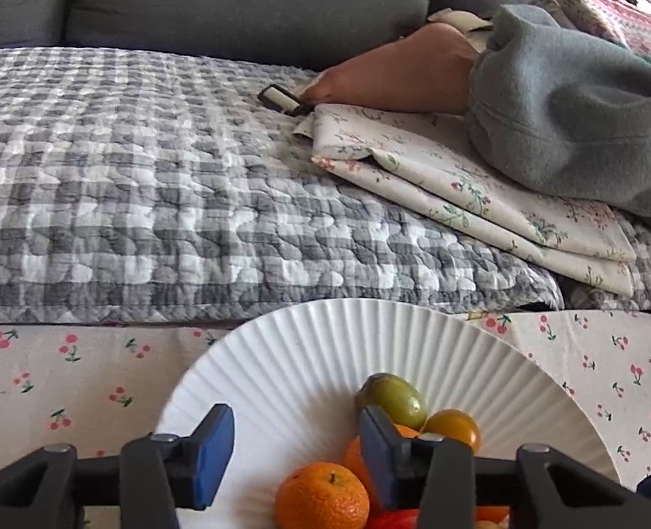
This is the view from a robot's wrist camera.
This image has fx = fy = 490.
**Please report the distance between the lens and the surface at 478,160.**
~46.0 centimetres

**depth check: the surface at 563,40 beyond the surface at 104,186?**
yes

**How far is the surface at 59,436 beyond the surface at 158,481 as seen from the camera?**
~11.5 centimetres

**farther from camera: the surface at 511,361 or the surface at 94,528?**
the surface at 511,361

